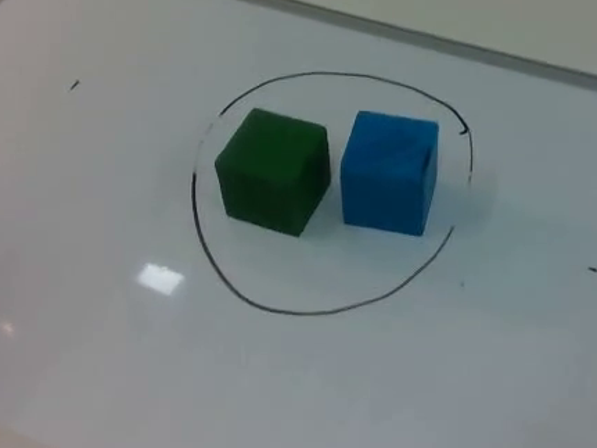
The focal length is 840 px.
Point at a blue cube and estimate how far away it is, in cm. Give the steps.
Position in the image: (389, 158)
Opposite edges: (379, 229), (397, 117)
Span in pixels = √((397 - 379)² + (229 - 117)²) = 113 px
Actual span ≈ 6.7 cm
Distance from the camera = focal length · actual span / span in pixels = 840 · 6.7 / 113 = 49.8 cm
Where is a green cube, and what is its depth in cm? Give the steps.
Position in the image: (273, 165)
Opposite edges: (257, 223), (288, 117)
Span in pixels = √((288 - 257)² + (223 - 117)²) = 110 px
Actual span ≈ 6.5 cm
Distance from the camera = focal length · actual span / span in pixels = 840 · 6.5 / 110 = 49.6 cm
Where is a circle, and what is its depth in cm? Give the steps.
Position in the image: (334, 269)
Opposite edges: (191, 193), (466, 193)
Span in pixels = 466 - 191 = 275 px
Actual span ≈ 17.0 cm
Distance from the camera = focal length · actual span / span in pixels = 840 · 17.0 / 275 = 51.9 cm
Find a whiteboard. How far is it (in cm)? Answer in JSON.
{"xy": [581, 265], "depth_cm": 48.5}
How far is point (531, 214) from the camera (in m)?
0.511
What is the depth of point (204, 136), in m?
0.558
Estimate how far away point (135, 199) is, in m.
0.521
